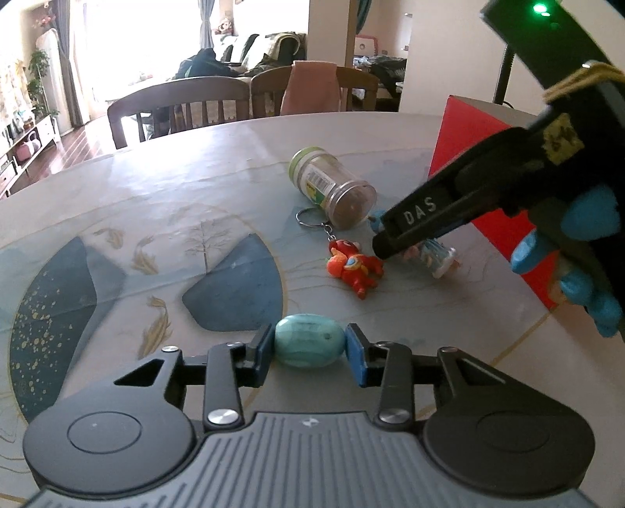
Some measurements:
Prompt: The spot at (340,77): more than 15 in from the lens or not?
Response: Yes.

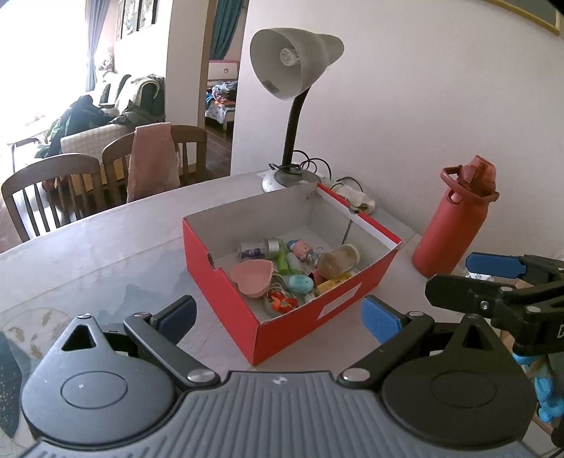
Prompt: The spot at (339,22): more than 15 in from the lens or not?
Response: Yes.

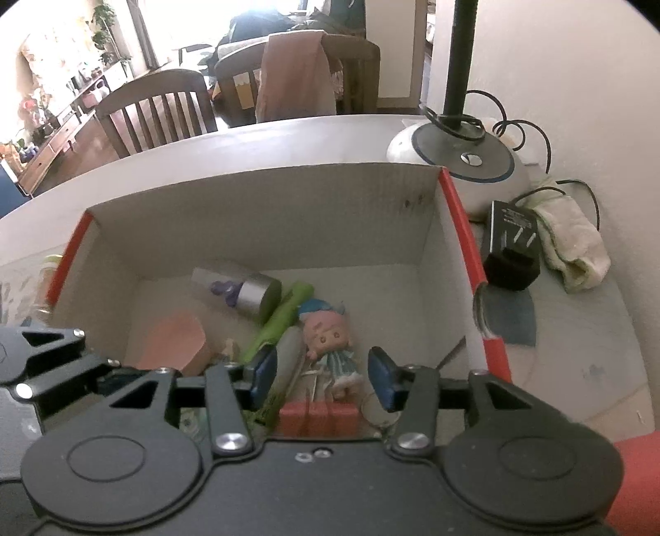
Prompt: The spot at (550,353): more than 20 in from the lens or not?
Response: No.

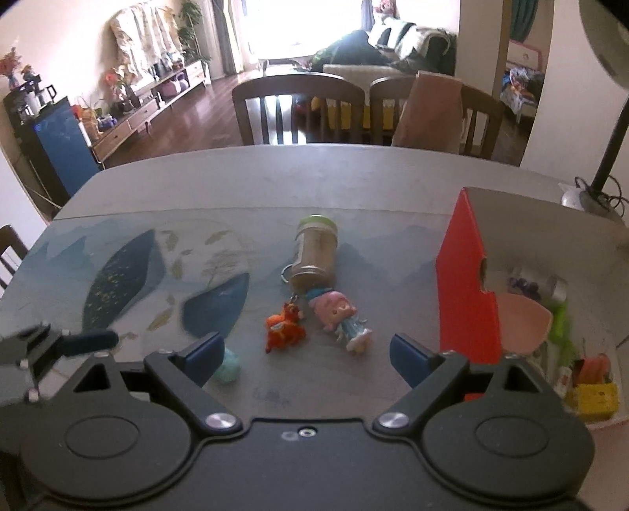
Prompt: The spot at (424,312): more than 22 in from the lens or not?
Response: No.

